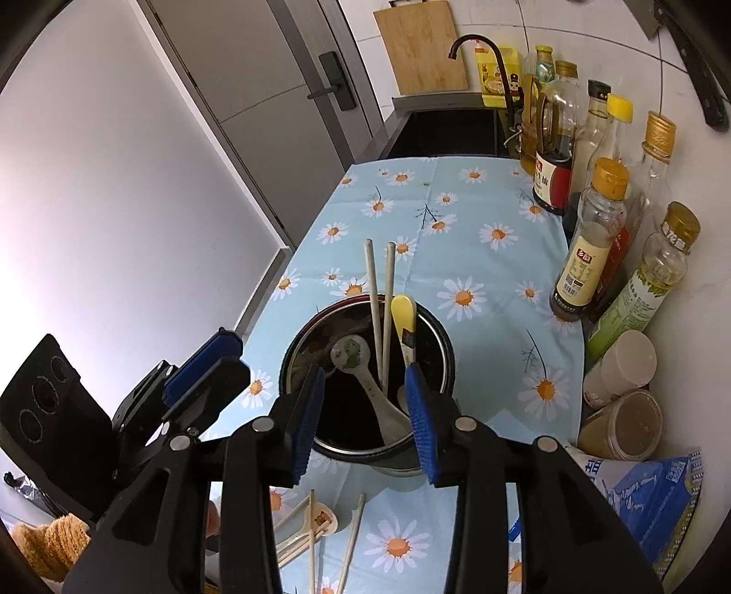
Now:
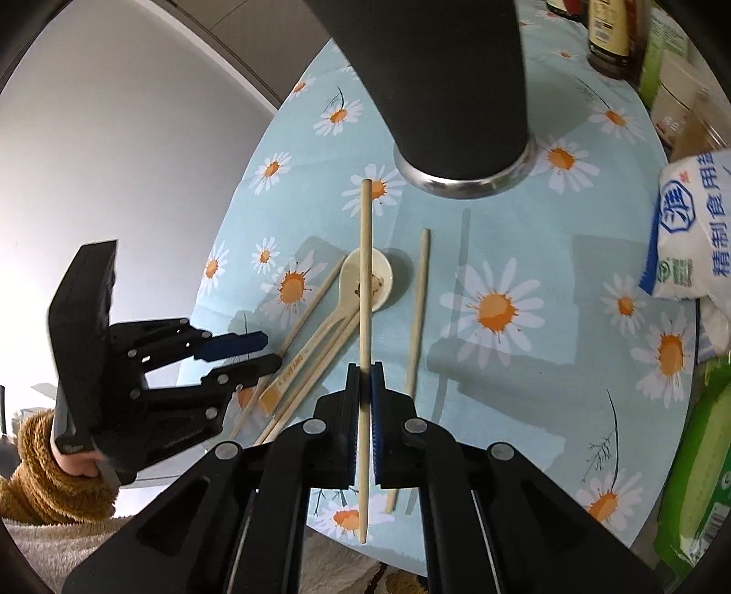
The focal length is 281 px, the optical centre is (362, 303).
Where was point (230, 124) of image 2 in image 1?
[223, 228]
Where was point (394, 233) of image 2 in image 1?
[342, 489]
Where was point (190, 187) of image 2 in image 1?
[177, 286]
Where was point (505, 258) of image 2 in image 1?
[410, 520]
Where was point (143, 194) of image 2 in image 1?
[133, 283]
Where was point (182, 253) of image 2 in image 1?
[161, 348]
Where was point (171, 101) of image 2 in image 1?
[172, 192]
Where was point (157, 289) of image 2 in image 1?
[134, 377]
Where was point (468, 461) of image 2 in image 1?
on the gripper
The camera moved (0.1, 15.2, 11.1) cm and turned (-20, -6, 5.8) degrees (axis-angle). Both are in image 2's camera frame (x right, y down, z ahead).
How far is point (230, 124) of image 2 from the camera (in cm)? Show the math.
In image 1: (223, 228)
Lens distortion: too large to triangulate
Depth by eye ≈ 120.7 cm
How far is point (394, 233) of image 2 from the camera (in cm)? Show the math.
In image 1: (342, 489)
Lens distortion: too large to triangulate
Depth by eye ≈ 19.7 cm
